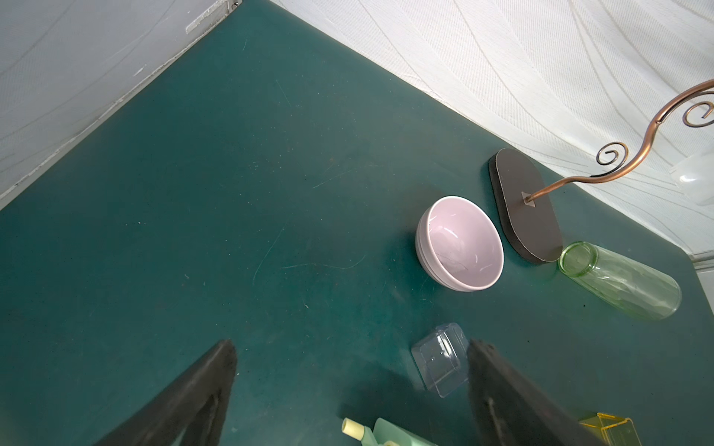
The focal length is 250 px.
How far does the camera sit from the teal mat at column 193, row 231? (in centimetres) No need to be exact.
roughly 27 cm

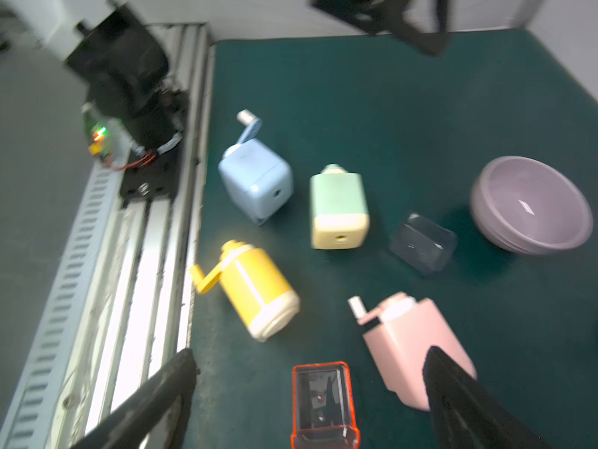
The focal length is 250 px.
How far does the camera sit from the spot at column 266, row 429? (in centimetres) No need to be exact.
roughly 24 cm

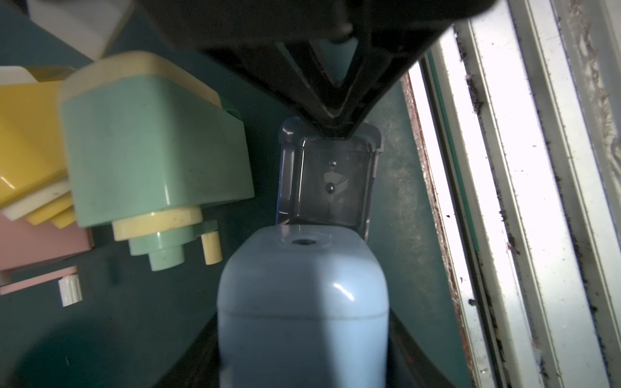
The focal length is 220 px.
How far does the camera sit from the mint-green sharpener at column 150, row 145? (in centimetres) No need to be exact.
roughly 8 cm

